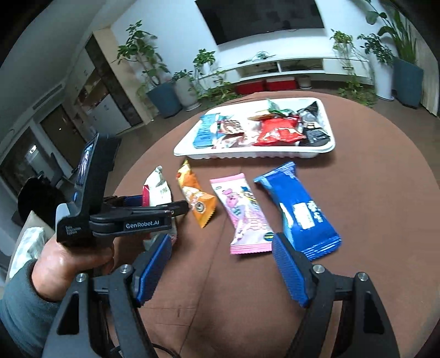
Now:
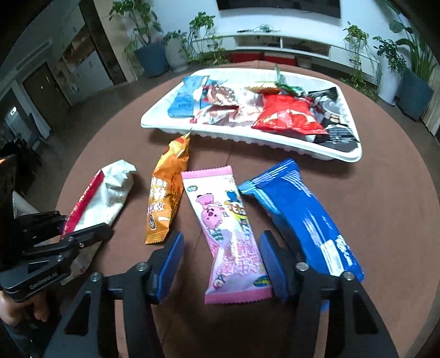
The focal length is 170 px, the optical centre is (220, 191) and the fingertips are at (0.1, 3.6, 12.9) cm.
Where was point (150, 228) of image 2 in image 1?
[199, 213]
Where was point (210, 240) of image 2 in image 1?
[233, 215]
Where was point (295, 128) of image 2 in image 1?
[282, 139]
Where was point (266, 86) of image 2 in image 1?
[262, 114]
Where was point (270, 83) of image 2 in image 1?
[265, 111]
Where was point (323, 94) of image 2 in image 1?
[305, 109]
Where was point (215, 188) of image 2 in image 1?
[233, 186]
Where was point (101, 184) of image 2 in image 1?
[151, 194]
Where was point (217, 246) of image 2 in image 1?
[237, 216]
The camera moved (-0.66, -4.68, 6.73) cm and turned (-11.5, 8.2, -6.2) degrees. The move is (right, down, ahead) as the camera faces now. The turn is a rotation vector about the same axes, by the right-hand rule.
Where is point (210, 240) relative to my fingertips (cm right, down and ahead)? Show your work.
Same point in image 1: (233, 215)
Lens distortion: small
Corrected for the turn = (233, 215) rotated by (11.5, -8.2, 6.2) degrees = (208, 181)
Shift in y = 181 − 240 = -59 px
Pixels from centre = 181 − 191 = -10 px
Depth = (focal length × move down − pixels from centre × move ahead) ÷ shift = (170 × (-4.68) − (-10) × 6.73) ÷ (-59) = (-795.6 − (-67.3)) ÷ (-59) = -728.3 ÷ (-59) = 12.3 cm
Right of the camera = (x − centre x) × depth ÷ focal length = (210 − 220) × 12.3 ÷ 170 = -0.7 cm
Down from the camera = (y − centre y) × depth ÷ focal length = (240 − 191) × 12.3 ÷ 170 = 3.5 cm
From the fingertips = (right, down, depth) − fingertips = (-0.7, 3.5, 12.3) − (0.1, 3.6, 12.9) = (-0.8, -0.1, -0.6) cm
Between the fingers? yes
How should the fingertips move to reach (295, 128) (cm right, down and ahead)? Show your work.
Same point in image 1: (282, 139)
Lens distortion: large, but it has little effect on this depth
Corrected for the turn = (282, 139) rotated by (11.5, -8.2, 6.2) degrees = (267, 108)
Shift in x = 267 − 295 = -28 px
Pixels from centre = 267 − 220 = 47 px
Depth = (focal length × move right − pixels from centre × move ahead) ÷ shift = (170 × (-0.66) − 47 × 6.73) ÷ (-28) = (-112.2 − 316.31) ÷ (-28) = -428.51 ÷ (-28) = 15.3 cm
Right of the camera ≈ 7.7 cm
Down from the camera ≈ -6.5 cm
From the fingertips = (right, down, depth) − fingertips = (7.7, -6.5, 15.3) − (0.1, 3.6, 12.9) = (7.6, -10.1, 2.4) cm
Between the fingers? no
